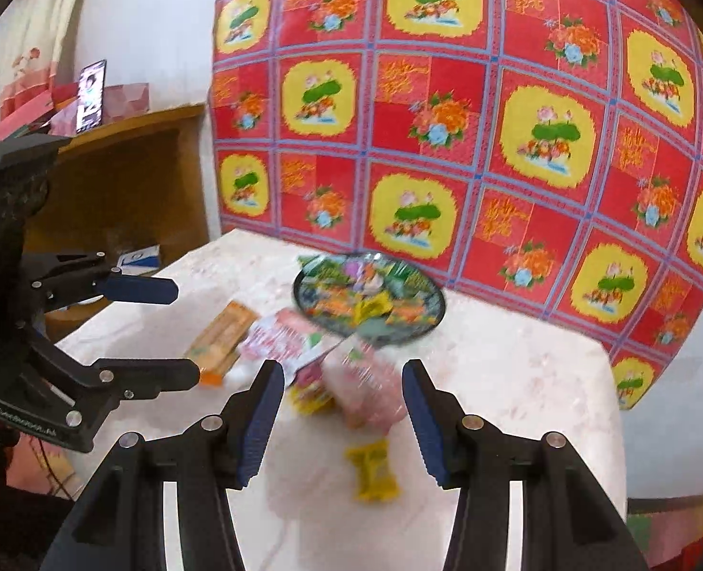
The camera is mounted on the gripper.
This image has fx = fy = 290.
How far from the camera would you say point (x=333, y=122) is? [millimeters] 344
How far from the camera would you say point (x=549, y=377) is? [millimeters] 249
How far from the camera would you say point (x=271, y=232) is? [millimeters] 488
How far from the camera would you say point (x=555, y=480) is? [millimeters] 47
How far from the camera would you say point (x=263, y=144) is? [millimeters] 406
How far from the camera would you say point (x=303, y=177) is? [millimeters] 408
